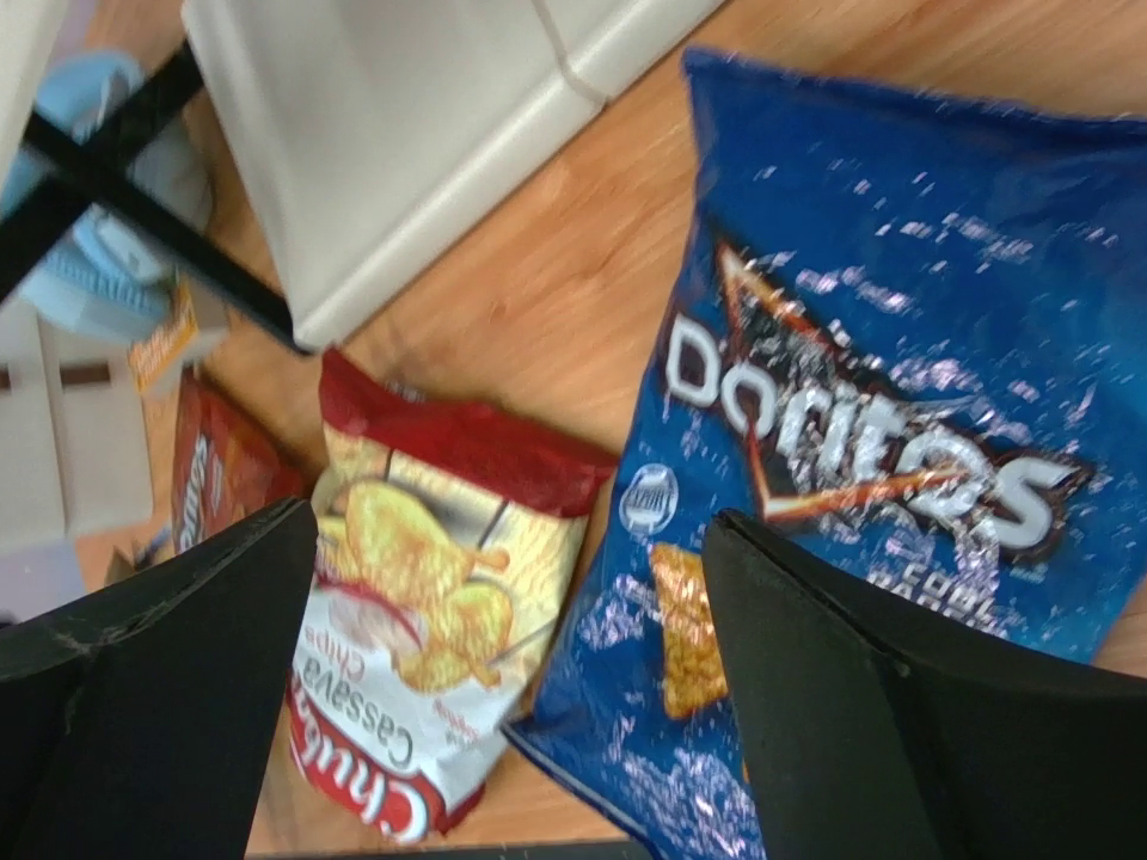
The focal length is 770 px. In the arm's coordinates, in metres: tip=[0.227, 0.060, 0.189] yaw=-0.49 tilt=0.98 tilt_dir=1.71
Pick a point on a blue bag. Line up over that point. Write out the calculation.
Blue bag: at (963, 354)
Where the gripper would land: (785, 433)
Offset right in the picture ≈ 0.050 m
Offset up in the picture ≈ 0.027 m
Picture right, in the arm's axes = (cos(yaw), sin(yaw)) = (cos(-0.49), sin(-0.49)) = (0.882, -0.471)
Picture up, in the arm's axes = (-sin(yaw), cos(yaw)) = (0.471, 0.882)
Move = offset right · picture right + offset up · picture up = 0.050 · (0.882, -0.471) + 0.027 · (0.471, 0.882) = (0.057, 0.000) m
New position = tip + move = (0.227, 0.060) + (0.057, 0.000) = (0.284, 0.060) m
Length of the move = √(0.057² + 0.000²) = 0.057 m
Lined up before moving (within 0.02 m)? 0.057 ≥ 0.02, so no
